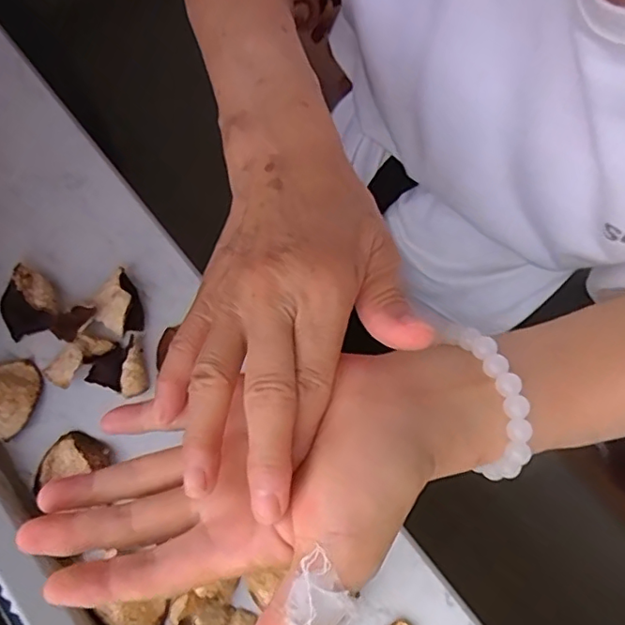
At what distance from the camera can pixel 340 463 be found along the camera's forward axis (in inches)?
8.06

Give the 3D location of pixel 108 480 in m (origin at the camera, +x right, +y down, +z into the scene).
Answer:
(-0.086, 0.071, 0.230)

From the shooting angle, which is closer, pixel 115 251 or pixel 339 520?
pixel 339 520

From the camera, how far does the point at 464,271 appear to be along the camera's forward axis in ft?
1.333

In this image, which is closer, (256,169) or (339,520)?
(339,520)

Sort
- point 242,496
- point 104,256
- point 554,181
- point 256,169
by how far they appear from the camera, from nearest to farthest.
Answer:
point 242,496 → point 256,169 → point 554,181 → point 104,256

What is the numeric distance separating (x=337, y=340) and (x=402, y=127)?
17.3cm

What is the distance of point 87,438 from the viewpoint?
0.316 metres

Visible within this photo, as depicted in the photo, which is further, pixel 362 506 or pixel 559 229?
pixel 559 229

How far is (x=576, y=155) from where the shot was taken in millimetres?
269

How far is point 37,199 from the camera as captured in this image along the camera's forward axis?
0.364m

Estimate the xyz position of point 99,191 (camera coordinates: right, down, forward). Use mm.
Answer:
(-141, -79, 371)

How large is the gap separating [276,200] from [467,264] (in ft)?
0.672

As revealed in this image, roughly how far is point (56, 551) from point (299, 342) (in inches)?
4.94

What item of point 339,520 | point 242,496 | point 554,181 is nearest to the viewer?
point 339,520

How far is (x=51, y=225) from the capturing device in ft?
1.191

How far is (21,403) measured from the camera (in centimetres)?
31.3

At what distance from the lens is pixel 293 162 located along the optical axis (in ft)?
0.827

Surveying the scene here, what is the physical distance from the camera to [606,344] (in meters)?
0.265

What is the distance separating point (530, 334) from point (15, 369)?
0.286m

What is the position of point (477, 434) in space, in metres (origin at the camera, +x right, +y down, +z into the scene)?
(0.066, 0.050, 0.228)

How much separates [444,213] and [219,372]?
23.9cm

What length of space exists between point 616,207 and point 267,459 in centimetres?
18.9
